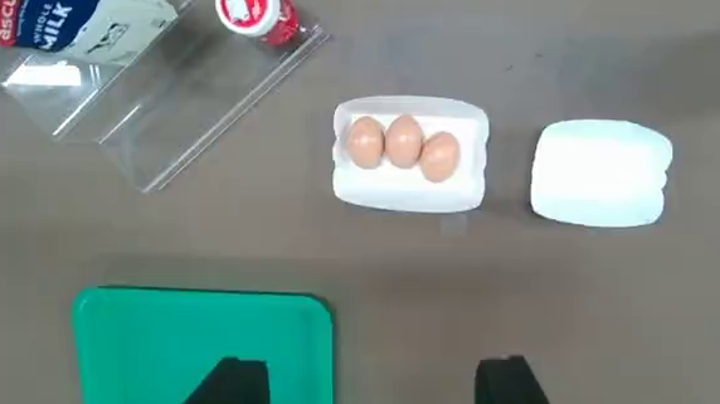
From this photo, how wide is the white snack box at x=601, y=173? About 145 mm.
What's the z-distance of the white snack box at x=601, y=173 from the camera? About 539 mm.
Need the farther of the egg box at x=410, y=155 and the milk carton from the camera. The egg box.
